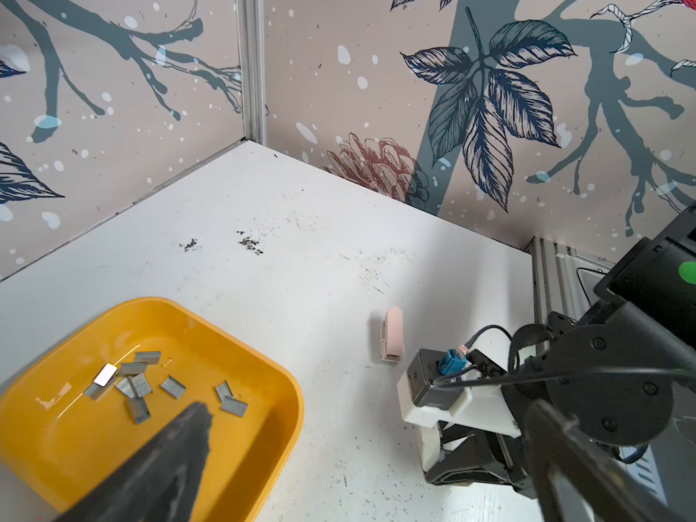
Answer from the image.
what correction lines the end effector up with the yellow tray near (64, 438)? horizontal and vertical left 28.9 cm, down 21.6 cm
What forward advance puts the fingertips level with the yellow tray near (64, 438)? 13.5 cm
